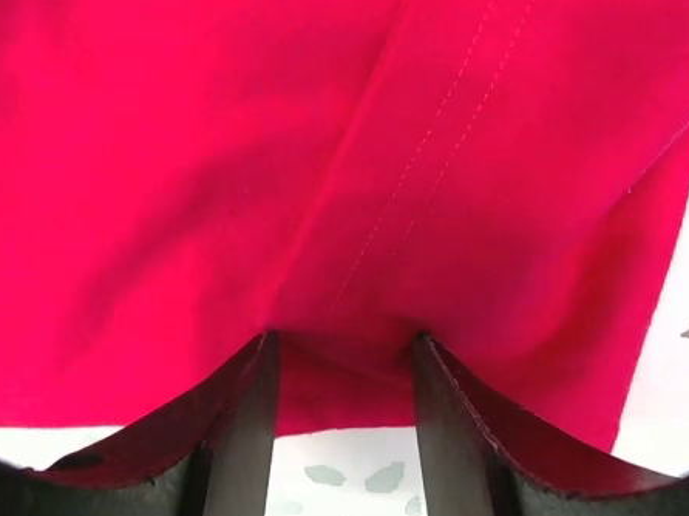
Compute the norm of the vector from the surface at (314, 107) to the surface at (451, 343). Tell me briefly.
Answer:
The surface at (314, 107) and the surface at (451, 343) sit about 64 millimeters from each other.
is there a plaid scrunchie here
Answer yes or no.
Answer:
no
